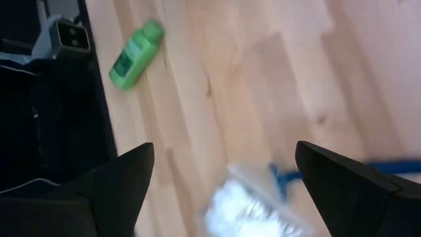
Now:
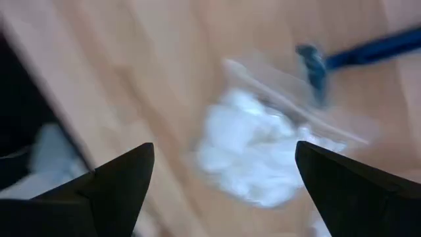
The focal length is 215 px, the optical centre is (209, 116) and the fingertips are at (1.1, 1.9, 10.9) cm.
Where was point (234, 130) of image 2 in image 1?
[229, 207]
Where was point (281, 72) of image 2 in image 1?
[260, 176]
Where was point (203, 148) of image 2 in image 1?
[209, 214]
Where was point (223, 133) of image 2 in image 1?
[222, 208]
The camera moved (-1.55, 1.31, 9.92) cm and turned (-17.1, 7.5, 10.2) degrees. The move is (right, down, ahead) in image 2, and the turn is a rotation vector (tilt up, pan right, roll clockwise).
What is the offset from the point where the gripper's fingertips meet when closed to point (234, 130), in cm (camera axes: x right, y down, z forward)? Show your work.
Same point in image 1: (229, 207)
Lens distortion: small
Without the rotation = (229, 207) rotated by (17.1, -7.5, -10.2) degrees = (209, 136)
Disparity in x = 209 − 234 = -25 px
Pixels from centre = 209 − 209 = 0 px
Depth = (focal length × move right − pixels from centre × move ahead) ÷ disparity = (215 × (-1.55) − 0 × 9.92) ÷ (-25) = (-333.25 − 0) ÷ (-25) = -333.25 ÷ (-25) = 13.3 cm
Right of the camera = (x − centre x) × depth ÷ focal length = (234 − 209) × 13.3 ÷ 215 = 1.5 cm
Down from the camera = (y − centre y) × depth ÷ focal length = (130 − 116) × 13.3 ÷ 215 = 0.9 cm
From the fingertips = (right, down, depth) − fingertips = (1.5, 0.9, 13.3) − (1.1, 1.9, 10.9) = (0.4, -1.0, 2.4) cm
If I closed now, would that point be between the fingertips? no
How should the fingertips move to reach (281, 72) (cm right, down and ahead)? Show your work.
Same point in image 1: (260, 176)
Lens distortion: small
Without the rotation = (260, 176) rotated by (17.1, -7.5, -10.2) degrees = (234, 103)
Disparity in x = 234 − 281 = -47 px
Pixels from centre = 234 − 209 = 25 px
Depth = (focal length × move right − pixels from centre × move ahead) ÷ disparity = (215 × (-1.55) − 25 × 9.92) ÷ (-47) = (-333.25 − 248) ÷ (-47) = -581.25 ÷ (-47) = 12.4 cm
Right of the camera = (x − centre x) × depth ÷ focal length = (281 − 209) × 12.4 ÷ 215 = 4.2 cm
Down from the camera = (y − centre y) × depth ÷ focal length = (72 − 116) × 12.4 ÷ 215 = -2.5 cm
From the fingertips = (right, down, depth) − fingertips = (4.2, -2.5, 12.4) − (1.1, 1.9, 10.9) = (3.1, -4.4, 1.5) cm
If I closed now, would that point be between the fingertips? no
